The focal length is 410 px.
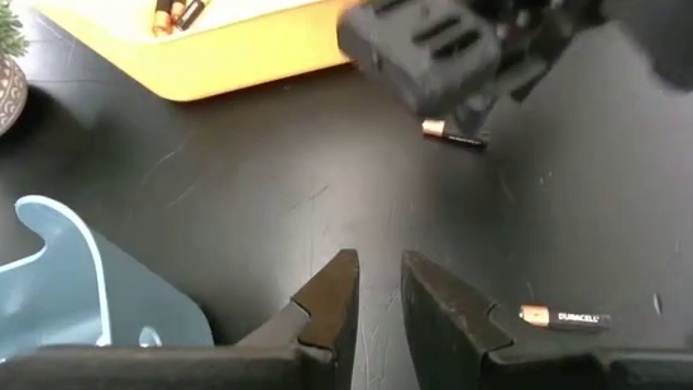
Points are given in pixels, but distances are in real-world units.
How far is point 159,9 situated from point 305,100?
16.2cm

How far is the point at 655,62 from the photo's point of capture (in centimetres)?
14.4

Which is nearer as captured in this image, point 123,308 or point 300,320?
point 300,320

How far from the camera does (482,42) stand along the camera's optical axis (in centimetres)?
15.8

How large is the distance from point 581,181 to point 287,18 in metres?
0.215

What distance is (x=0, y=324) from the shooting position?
9.72 inches

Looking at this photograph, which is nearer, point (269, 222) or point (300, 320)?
point (300, 320)

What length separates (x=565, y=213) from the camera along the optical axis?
0.867 ft

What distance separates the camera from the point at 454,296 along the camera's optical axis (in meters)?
0.077

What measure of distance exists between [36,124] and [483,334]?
0.423 metres

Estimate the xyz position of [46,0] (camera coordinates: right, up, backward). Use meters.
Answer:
(-0.168, 0.109, -0.227)

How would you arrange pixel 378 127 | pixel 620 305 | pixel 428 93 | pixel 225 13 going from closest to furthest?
pixel 428 93 < pixel 620 305 < pixel 378 127 < pixel 225 13

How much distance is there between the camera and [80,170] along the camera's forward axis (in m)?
0.329

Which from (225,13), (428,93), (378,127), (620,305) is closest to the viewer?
(428,93)

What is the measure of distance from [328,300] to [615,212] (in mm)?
255

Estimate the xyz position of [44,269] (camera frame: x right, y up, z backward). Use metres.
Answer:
(-0.161, -0.039, -0.214)

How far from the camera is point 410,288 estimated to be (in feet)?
0.305

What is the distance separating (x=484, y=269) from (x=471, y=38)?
15.1 centimetres

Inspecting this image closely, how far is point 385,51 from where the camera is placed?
0.508ft

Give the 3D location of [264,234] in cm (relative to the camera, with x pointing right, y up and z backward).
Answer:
(-5.7, -2.8, -28.4)

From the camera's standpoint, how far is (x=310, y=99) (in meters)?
0.321

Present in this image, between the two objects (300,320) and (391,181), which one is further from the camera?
(391,181)

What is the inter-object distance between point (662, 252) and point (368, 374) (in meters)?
0.192
